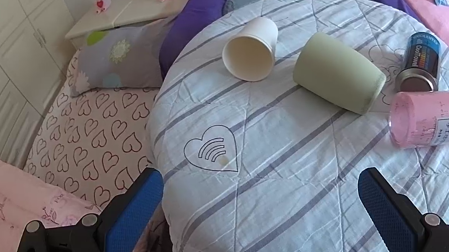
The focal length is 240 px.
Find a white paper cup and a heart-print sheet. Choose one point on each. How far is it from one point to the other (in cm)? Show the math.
White paper cup: at (251, 49), depth: about 31.9 cm
Heart-print sheet: at (92, 133), depth: about 83.8 cm
Offset across the image: about 74.6 cm
Depth offset = 83.8 - 31.9 = 51.9 cm
Distance = sqrt(offset across the image^2 + depth offset^2) = sqrt(74.6^2 + 51.9^2) = 90.9 cm
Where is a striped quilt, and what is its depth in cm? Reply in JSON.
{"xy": [264, 156], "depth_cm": 26.4}
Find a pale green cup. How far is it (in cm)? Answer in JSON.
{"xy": [339, 72], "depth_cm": 26.5}
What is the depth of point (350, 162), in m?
0.248
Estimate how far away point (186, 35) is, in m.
0.709
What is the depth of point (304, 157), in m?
0.259
